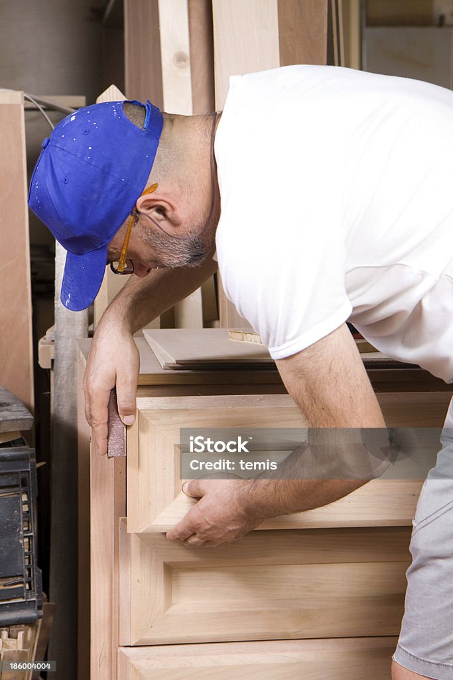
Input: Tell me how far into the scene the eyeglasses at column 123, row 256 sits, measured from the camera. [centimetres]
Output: The depth is 142.2 centimetres.
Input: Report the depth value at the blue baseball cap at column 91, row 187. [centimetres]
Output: It's roughly 135.4 centimetres from the lens.
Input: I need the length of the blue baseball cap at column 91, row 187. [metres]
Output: around 0.255 metres
